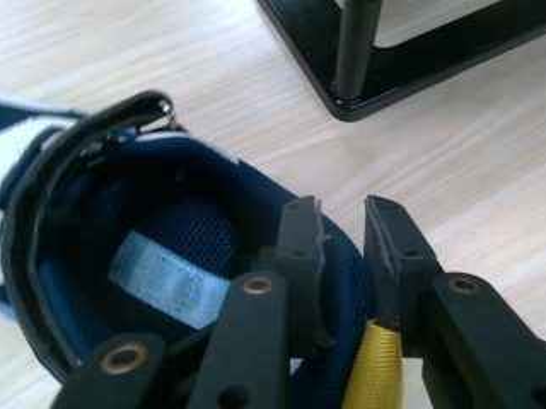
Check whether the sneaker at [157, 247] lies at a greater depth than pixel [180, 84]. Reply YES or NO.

NO

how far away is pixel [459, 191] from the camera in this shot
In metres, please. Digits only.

0.190

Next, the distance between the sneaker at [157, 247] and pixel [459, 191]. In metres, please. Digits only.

0.155

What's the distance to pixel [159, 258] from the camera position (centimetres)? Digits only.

16.9

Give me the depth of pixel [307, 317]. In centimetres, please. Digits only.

7.7

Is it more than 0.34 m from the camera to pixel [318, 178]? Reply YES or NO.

NO

